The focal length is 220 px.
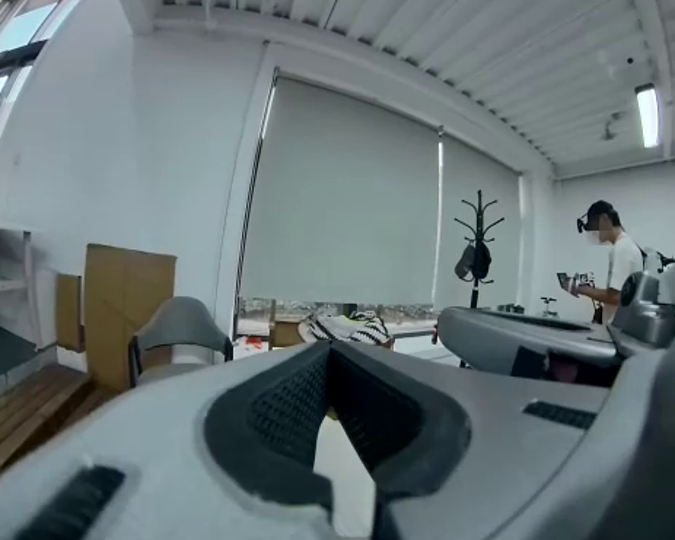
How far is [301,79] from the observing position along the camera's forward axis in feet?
4.62

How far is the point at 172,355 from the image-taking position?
1201 mm

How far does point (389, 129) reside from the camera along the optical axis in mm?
1746

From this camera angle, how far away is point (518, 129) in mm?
2045

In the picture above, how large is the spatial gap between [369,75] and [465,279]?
190.3 cm

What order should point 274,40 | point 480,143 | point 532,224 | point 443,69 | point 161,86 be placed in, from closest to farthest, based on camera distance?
point 161,86 → point 274,40 → point 443,69 → point 480,143 → point 532,224

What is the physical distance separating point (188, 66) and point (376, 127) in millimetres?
1615

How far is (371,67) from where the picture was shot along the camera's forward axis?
138.8cm

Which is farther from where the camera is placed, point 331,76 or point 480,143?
point 480,143

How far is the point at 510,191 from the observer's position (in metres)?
2.48

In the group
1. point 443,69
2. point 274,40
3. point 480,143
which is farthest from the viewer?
point 480,143

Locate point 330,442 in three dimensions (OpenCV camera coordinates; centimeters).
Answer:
(-2.3, 69.8, 78.6)

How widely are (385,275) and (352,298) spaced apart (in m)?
0.35

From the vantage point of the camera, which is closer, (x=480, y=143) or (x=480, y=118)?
(x=480, y=118)

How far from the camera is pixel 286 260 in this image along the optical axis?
1.59 meters

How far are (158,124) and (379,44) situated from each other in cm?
188.9

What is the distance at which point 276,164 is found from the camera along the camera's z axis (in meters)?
1.47

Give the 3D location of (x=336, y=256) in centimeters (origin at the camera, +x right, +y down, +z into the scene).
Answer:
(-1.1, -10.6, 170.4)

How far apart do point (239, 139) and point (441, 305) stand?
226.3 cm

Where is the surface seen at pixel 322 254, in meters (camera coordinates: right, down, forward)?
(-0.111, -0.116, 1.670)

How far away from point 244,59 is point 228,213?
1.22 meters

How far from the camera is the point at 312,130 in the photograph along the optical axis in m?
1.52

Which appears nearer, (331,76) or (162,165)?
(162,165)
